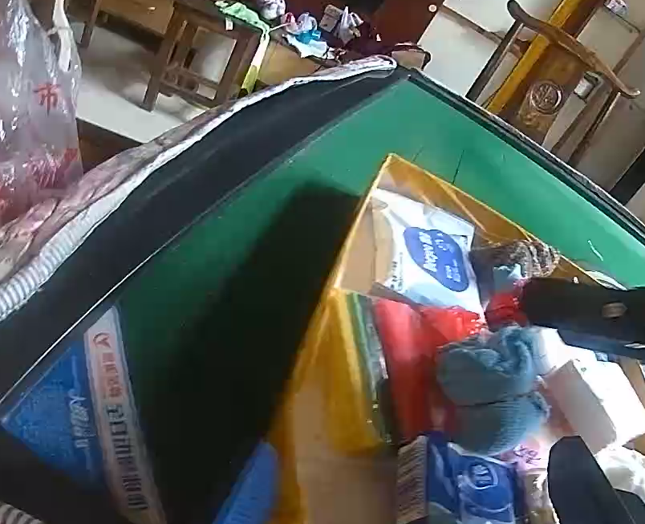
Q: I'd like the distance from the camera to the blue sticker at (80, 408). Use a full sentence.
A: From the viewpoint of this photo, the blue sticker at (80, 408) is 17 cm away.
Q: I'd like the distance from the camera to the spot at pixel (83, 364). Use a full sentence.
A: From the viewpoint of this photo, the spot at pixel (83, 364) is 18 cm away.
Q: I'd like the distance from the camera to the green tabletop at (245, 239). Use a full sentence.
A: From the viewpoint of this photo, the green tabletop at (245, 239) is 28 cm away.
